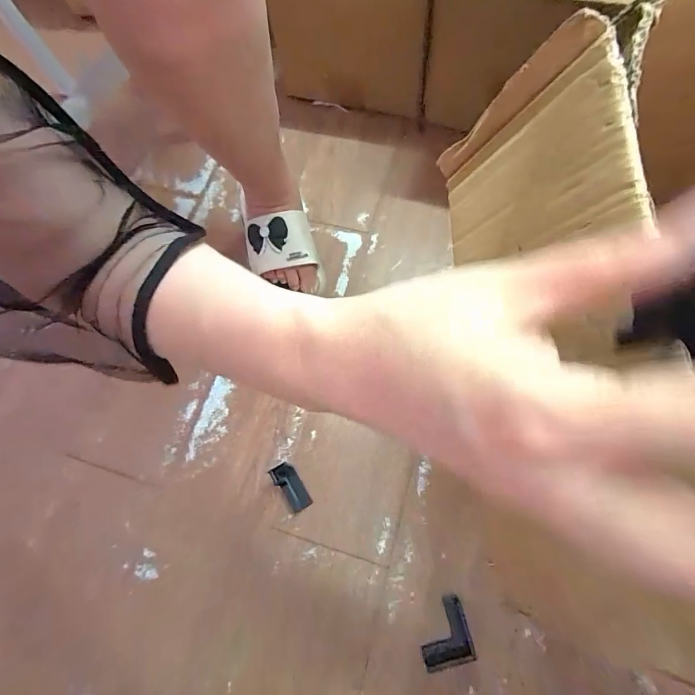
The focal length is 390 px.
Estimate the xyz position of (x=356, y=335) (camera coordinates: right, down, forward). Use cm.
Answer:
(0.3, -0.4, 13.1)

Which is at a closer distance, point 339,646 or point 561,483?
point 561,483

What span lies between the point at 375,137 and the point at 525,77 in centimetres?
49.4

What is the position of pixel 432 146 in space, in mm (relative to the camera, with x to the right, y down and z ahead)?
(149, -351, 671)

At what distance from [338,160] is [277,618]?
695mm

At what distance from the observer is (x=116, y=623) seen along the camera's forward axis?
0.45m

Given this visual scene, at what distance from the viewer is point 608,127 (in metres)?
0.20

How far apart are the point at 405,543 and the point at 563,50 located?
478mm

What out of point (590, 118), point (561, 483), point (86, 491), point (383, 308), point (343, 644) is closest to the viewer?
point (561, 483)

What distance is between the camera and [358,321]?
0.13 meters

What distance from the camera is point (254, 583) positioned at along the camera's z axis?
1.531 feet

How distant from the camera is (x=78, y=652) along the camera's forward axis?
451mm

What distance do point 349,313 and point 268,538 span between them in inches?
17.13

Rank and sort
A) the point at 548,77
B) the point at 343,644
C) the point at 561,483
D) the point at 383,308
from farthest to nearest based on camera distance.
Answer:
the point at 343,644
the point at 548,77
the point at 383,308
the point at 561,483

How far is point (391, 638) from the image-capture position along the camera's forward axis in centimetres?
43.2

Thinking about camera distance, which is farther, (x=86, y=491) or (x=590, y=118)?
(x=86, y=491)

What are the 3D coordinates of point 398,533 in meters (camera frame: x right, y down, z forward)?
(0.063, 0.228, 0.472)

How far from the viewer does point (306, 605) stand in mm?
454

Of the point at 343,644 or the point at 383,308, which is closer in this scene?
the point at 383,308

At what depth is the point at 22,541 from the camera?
49.6 centimetres

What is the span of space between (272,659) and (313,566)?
10.4 centimetres

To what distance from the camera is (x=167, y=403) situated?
1.792 ft

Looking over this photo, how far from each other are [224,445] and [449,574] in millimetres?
326
